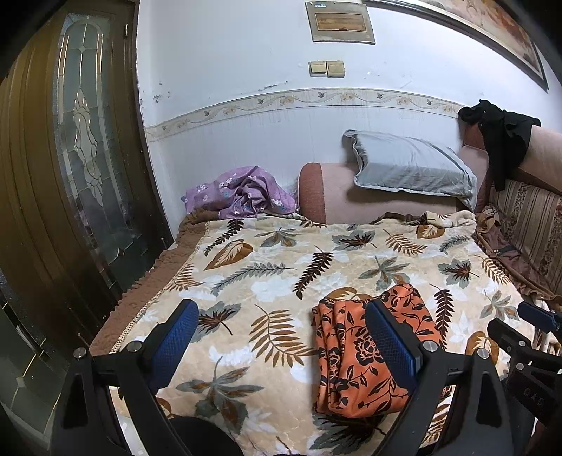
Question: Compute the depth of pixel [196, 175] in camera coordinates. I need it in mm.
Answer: 1157 mm

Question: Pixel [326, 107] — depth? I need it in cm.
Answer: 89.2 cm

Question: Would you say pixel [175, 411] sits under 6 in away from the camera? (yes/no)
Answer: no

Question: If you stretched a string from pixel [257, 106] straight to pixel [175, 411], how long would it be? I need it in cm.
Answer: 119.9 cm

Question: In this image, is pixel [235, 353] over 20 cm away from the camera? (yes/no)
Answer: yes

